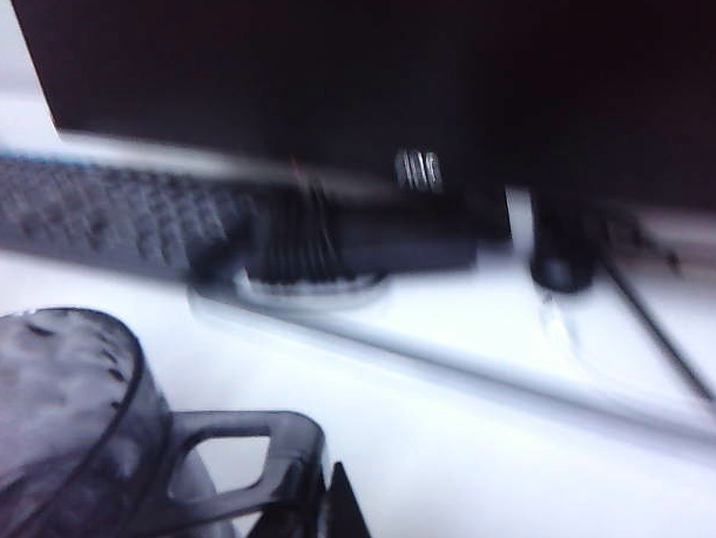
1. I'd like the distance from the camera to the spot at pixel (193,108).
31.1 cm.
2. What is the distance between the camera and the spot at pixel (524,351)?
28.1 cm.
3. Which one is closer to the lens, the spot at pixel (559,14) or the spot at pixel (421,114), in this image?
The spot at pixel (559,14).
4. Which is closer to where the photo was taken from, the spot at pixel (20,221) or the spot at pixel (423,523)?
The spot at pixel (423,523).
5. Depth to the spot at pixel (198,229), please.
35.7 cm.
